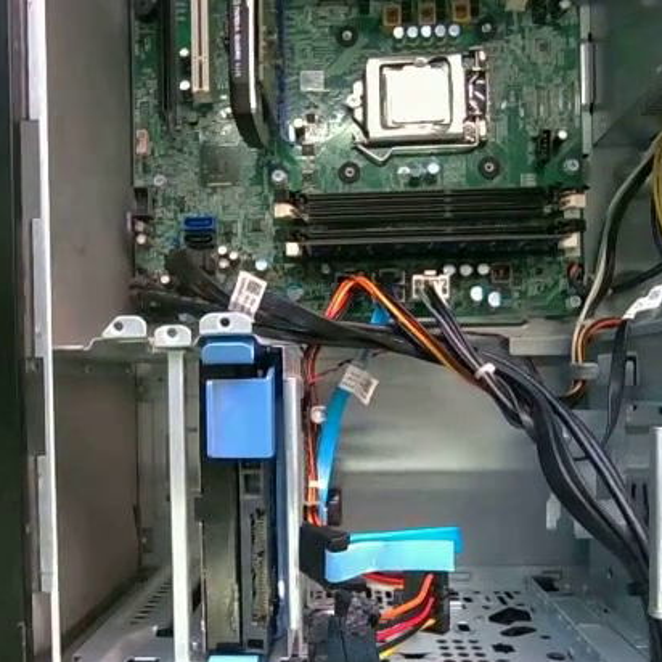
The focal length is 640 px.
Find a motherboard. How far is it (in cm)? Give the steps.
Pixel: (322, 140)
Edge pixels: (134, 161), (584, 161)
Apparent span = 584 - 134 = 450 px
Real span: about 24.4 cm
Depth = focal length * real span / apparent span = 640 * 24.4 / 450 = 34.7 cm
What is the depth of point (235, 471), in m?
0.217
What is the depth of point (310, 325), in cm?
28.3
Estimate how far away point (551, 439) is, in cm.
25.6
